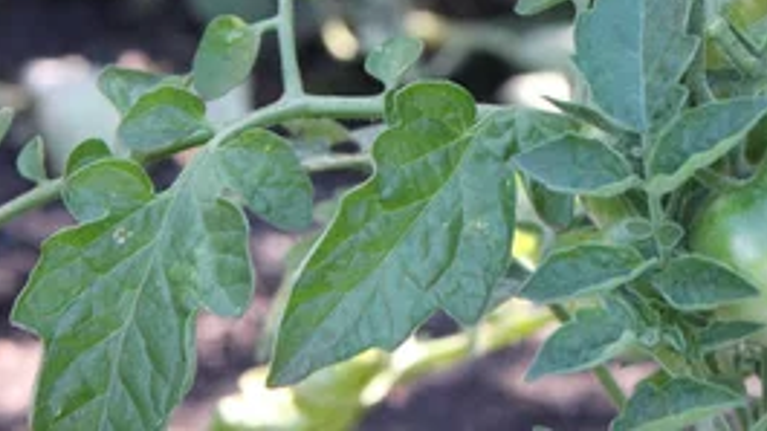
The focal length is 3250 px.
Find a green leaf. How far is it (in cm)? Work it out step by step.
Pixel: (403, 238)
Endpoints: (290, 383), (479, 125)
Apparent size = sqrt((479 - 290)**2 + (383 - 125)**2) = 320 px
Physical size ~ 7.0 cm
Depth = focal length * physical size / apparent size = 3250 * 7.0 / 320 = 71.1 cm
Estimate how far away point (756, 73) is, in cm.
70.0
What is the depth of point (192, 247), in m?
0.747
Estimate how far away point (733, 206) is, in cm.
68.9
